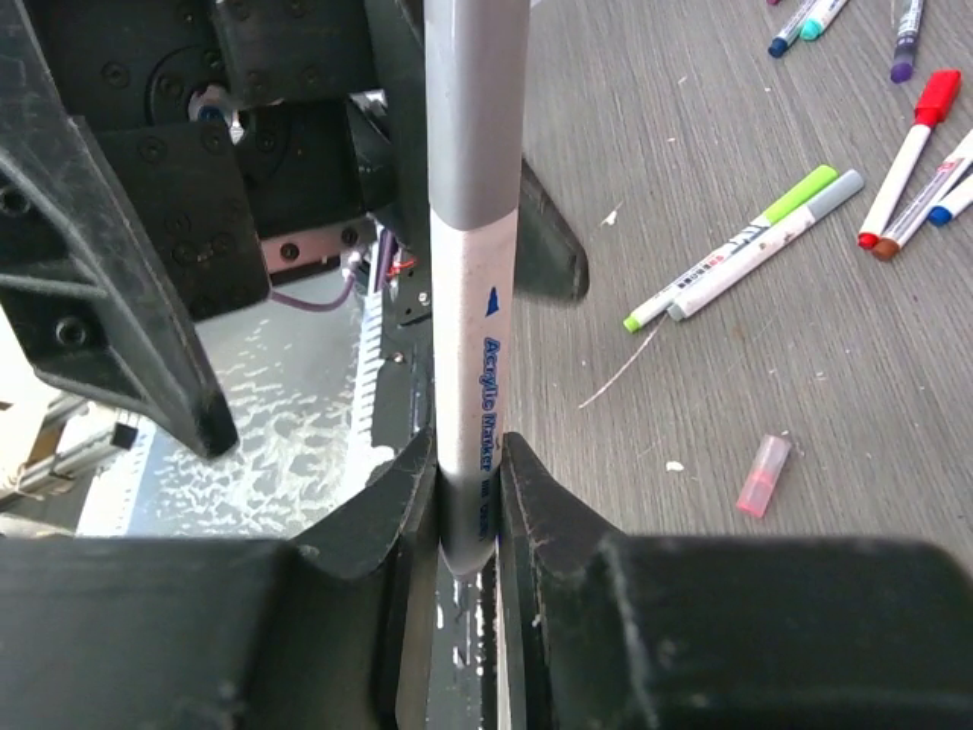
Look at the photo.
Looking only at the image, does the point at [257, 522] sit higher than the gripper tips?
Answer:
No.
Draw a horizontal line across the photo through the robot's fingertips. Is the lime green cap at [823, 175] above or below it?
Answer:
In the photo, the lime green cap at [823, 175] is above the robot's fingertips.
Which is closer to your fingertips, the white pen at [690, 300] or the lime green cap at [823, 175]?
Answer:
That would be the white pen.
